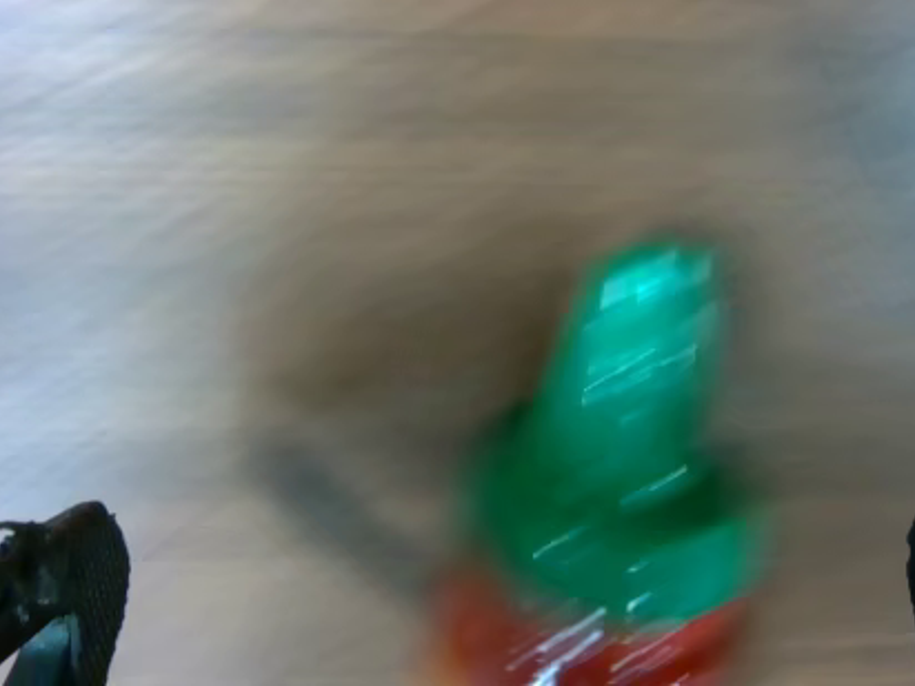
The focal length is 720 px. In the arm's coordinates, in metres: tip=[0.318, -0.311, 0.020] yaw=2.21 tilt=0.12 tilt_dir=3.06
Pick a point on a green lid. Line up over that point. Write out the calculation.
Green lid: pixel (614, 518)
Going straight down, the gripper lands at: (518, 461)
Error right in the picture ~ 0.014 m
Error up in the picture ~ -0.007 m
Picture right, in the arm's axes = (cos(yaw), sin(yaw)) = (cos(2.21), sin(2.21)) = (-0.597, 0.803)
Picture up, in the arm's axes = (-sin(yaw), cos(yaw)) = (-0.803, -0.597)
Move = error right * picture right + error up * picture up = 0.014 * (-0.597, 0.803) + (-0.007) * (-0.803, -0.597) = (-0.003, 0.015) m
Goal = tip + move = (0.318, -0.311) + (-0.003, 0.015) = (0.315, -0.296) m
Length of the move = sqrt((-0.003)**2 + 0.015**2) = 0.015 m
Lined up to begin with (within 0.02 m)? 0.015 < 0.02, so yes
